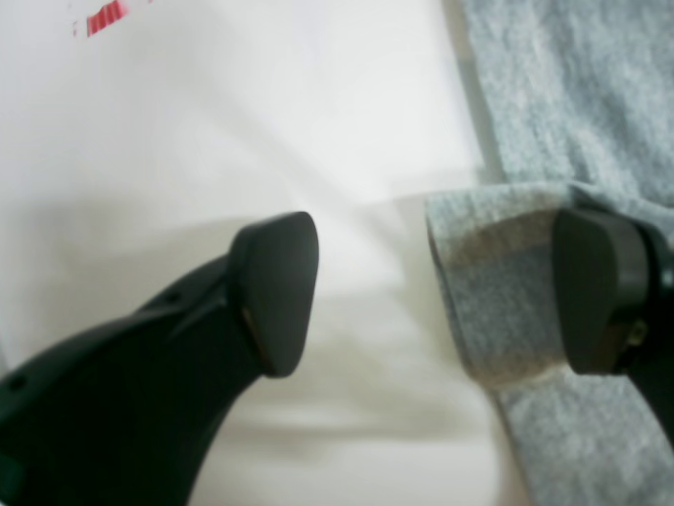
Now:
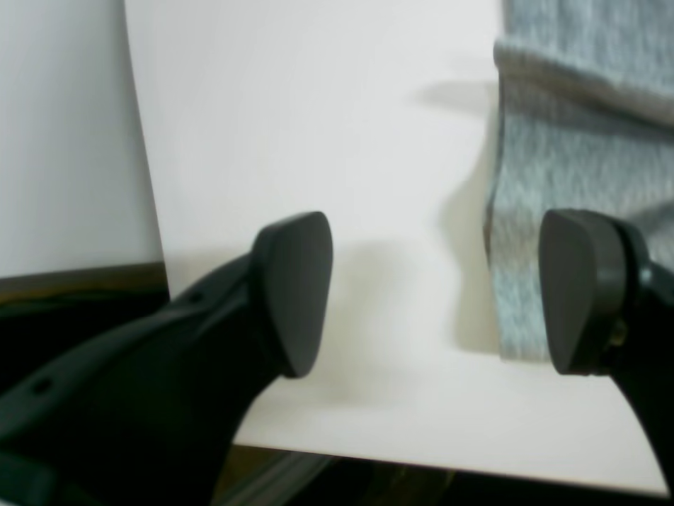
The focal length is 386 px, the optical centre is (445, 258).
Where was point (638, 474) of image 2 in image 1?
out of view
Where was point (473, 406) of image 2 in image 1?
out of view
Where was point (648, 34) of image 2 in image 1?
hidden
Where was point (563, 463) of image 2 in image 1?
out of view
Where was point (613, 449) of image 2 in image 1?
out of view
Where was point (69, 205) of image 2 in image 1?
out of view
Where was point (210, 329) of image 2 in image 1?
on the gripper
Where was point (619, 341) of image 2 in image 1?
on the gripper
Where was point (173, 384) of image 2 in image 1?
on the gripper
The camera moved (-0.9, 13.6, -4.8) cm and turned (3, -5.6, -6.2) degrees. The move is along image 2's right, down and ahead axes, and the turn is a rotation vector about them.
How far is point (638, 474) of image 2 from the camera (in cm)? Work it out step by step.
In image 1: out of view, so can't triangulate
Depth by eye ~ 18.5 cm
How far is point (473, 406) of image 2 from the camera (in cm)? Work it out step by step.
In image 1: out of view, so can't triangulate
Depth by eye ~ 22.0 cm
